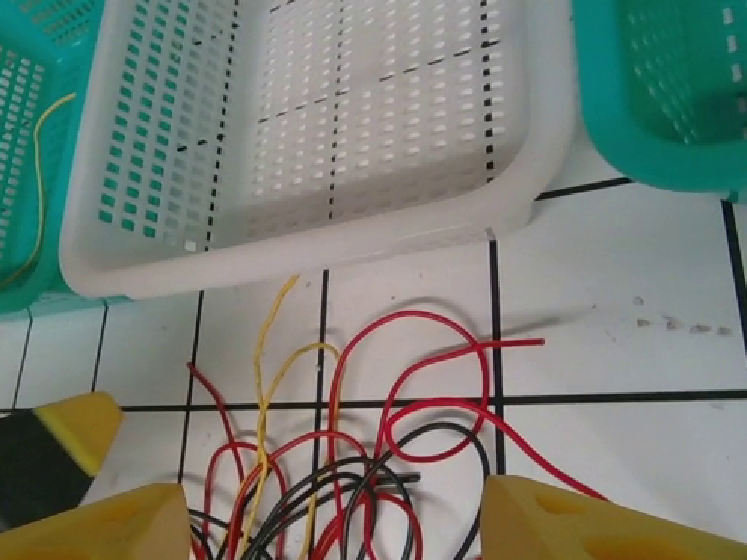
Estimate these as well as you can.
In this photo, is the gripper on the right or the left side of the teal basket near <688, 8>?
left
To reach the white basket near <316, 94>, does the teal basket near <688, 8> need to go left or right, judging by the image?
left
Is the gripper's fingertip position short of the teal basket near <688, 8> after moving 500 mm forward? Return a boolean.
false
